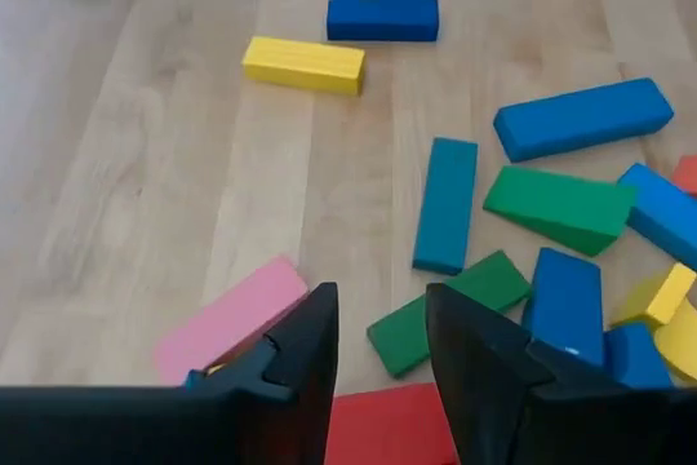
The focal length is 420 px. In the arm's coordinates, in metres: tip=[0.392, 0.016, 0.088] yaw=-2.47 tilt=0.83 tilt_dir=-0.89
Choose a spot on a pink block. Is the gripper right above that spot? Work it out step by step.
Pink block: pixel (229, 322)
Going straight down, the gripper lands at: (368, 371)
Offset right in the picture ≈ -0.062 m
Offset up in the picture ≈ 0.019 m
Picture right, in the arm's axes = (cos(yaw), sin(yaw)) = (cos(-2.47), sin(-2.47)) = (-0.783, -0.622)
Picture up, in the arm's axes = (-sin(yaw), cos(yaw)) = (0.622, -0.783)
Move = offset right × picture right + offset up × picture up = -0.062 × (-0.783, -0.622) + 0.019 × (0.622, -0.783) = (0.060, 0.024) m
Target = tip + move = (0.392, 0.016) + (0.060, 0.024) = (0.452, 0.040) m
Distance to move = √(0.060² + 0.024²) = 0.065 m
Lined up (within 0.02 m)? 0.065 ≥ 0.02, so no
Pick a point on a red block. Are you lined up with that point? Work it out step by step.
Red block: pixel (391, 426)
Going straight down, the gripper lands at: (368, 371)
Offset right in the picture ≈ 0.008 m
Offset up in the picture ≈ -0.025 m
Picture right, in the arm's axes = (cos(yaw), sin(yaw)) = (cos(-2.47), sin(-2.47)) = (-0.783, -0.622)
Picture up, in the arm's axes = (-sin(yaw), cos(yaw)) = (0.622, -0.783)
Move = offset right × picture right + offset up × picture up = 0.008 × (-0.783, -0.622) + (-0.025) × (0.622, -0.783) = (-0.022, 0.015) m
Target = tip + move = (0.392, 0.016) + (-0.022, 0.015) = (0.370, 0.031) m
Distance to move = √((-0.022)² + 0.015²) = 0.027 m
Lined up (within 0.02 m)? 0.027 ≥ 0.02, so no
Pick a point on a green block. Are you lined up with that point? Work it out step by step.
Green block: pixel (403, 339)
Going straight down, the gripper lands at: (368, 371)
Offset right in the picture ≈ 0.016 m
Offset up in the picture ≈ 0.010 m
Picture right, in the arm's axes = (cos(yaw), sin(yaw)) = (cos(-2.47), sin(-2.47)) = (-0.783, -0.622)
Picture up, in the arm's axes = (-sin(yaw), cos(yaw)) = (0.622, -0.783)
Move = offset right × picture right + offset up × picture up = 0.016 × (-0.783, -0.622) + 0.010 × (0.622, -0.783) = (-0.006, -0.018) m
Target = tip + move = (0.392, 0.016) + (-0.006, -0.018) = (0.386, -0.002) m
Distance to move = √((-0.006)² + (-0.018)²) = 0.019 m
Lined up (within 0.02 m)? 0.019 < 0.02, so yes
